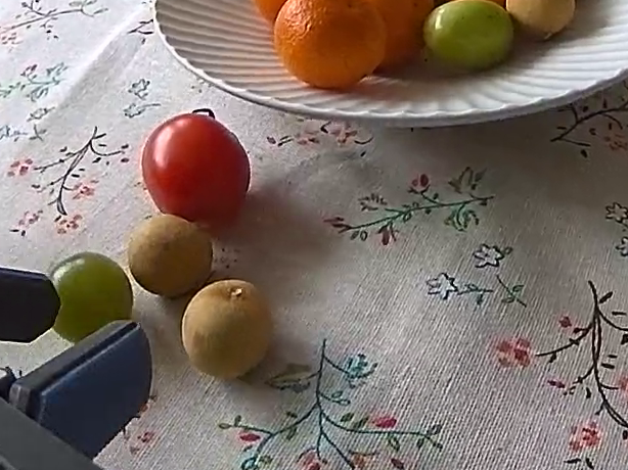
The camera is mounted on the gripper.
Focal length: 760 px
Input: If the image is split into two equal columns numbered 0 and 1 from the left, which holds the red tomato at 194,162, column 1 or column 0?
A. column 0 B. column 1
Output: A
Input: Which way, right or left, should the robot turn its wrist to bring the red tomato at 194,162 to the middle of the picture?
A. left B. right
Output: A
